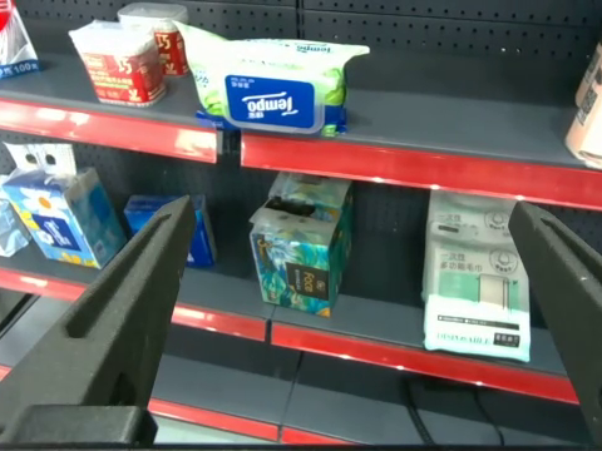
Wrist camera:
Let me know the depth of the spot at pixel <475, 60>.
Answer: Approximately 0.624 m
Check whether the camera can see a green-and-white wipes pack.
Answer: Yes
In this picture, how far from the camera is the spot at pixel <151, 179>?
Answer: Approximately 0.969 m
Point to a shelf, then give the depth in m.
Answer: <427, 169>, 0.455 m
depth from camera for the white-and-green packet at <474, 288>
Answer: Approximately 0.699 m
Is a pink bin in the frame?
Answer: No
